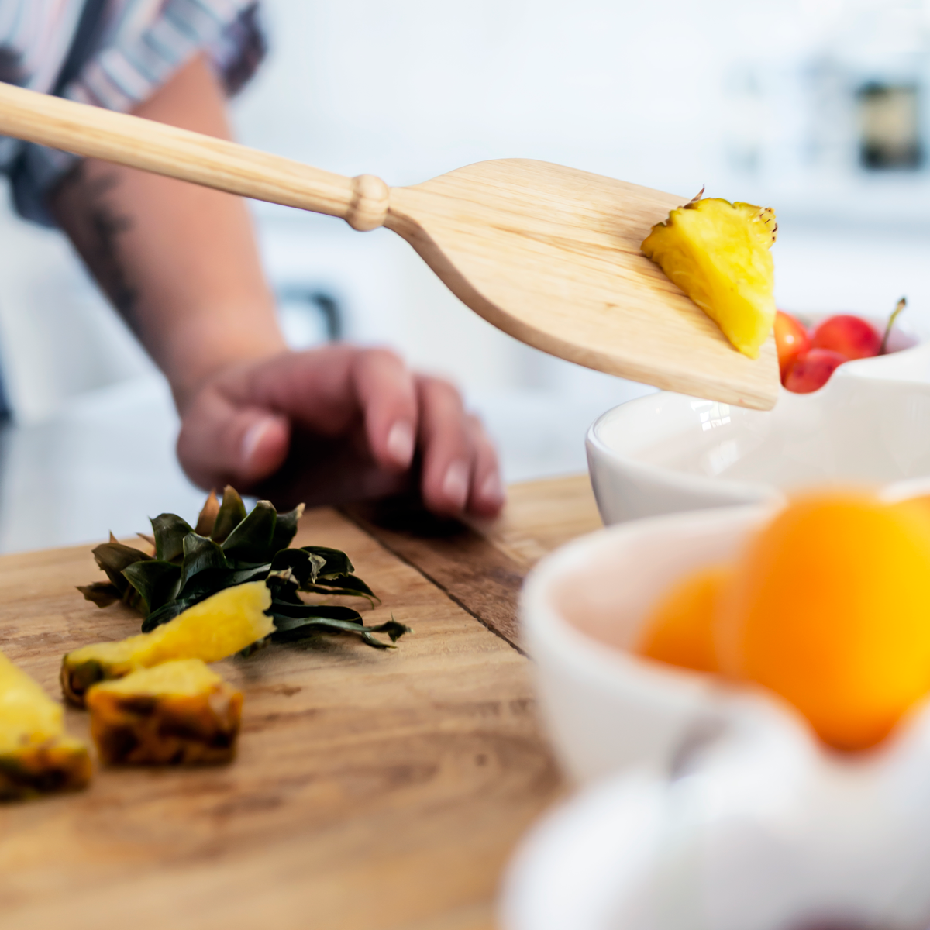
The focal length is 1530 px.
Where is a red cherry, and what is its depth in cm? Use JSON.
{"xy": [790, 340], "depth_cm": 52.8}
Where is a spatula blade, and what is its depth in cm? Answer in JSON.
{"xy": [575, 273], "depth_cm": 43.0}
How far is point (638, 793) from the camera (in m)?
0.258
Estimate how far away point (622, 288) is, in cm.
43.2
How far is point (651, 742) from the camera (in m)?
0.274
